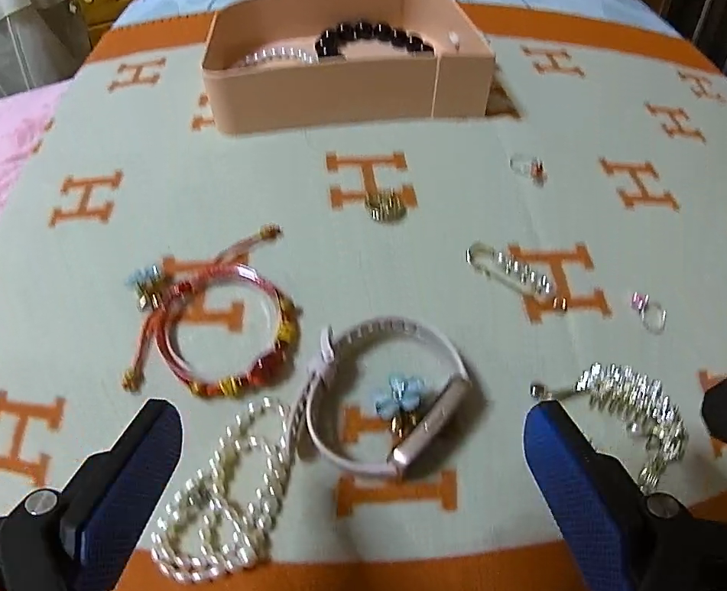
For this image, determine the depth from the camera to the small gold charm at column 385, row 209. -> It's about 0.239 meters away.
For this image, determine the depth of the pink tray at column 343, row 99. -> It's about 0.263 meters away.
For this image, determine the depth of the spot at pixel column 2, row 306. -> It's about 0.206 meters away.
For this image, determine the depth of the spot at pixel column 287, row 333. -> It's about 0.196 meters away.
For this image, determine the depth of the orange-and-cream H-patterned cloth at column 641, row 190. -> It's about 0.254 meters away.
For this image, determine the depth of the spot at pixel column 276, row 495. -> It's about 0.164 meters away.
